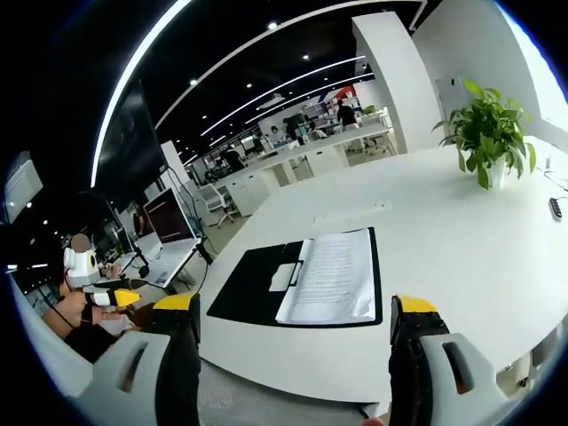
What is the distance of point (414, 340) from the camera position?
7.1 centimetres

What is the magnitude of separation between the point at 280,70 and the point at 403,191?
459.4cm

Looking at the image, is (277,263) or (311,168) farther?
(311,168)

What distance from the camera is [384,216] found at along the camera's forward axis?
55.9 cm

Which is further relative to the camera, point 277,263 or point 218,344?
point 277,263

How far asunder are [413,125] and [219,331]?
3.056 meters

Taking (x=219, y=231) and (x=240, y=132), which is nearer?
(x=219, y=231)

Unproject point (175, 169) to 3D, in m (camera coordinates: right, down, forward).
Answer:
(-2.929, -1.184, 3.947)

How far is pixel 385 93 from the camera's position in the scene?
2.147 metres

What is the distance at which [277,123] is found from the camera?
572.4cm

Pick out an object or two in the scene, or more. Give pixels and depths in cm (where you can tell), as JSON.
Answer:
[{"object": "potted plant", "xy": [487, 133]}, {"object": "black folder", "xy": [252, 288], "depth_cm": 51.8}]

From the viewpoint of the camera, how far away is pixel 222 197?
322.0cm

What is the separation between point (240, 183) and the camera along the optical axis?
292.6 centimetres

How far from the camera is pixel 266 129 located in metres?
5.774

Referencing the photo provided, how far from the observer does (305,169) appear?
186.38 inches

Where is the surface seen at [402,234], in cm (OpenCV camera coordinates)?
(30.2, 4.8, 44.9)

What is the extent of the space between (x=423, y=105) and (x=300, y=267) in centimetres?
291.8

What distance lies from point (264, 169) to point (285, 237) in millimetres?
2367
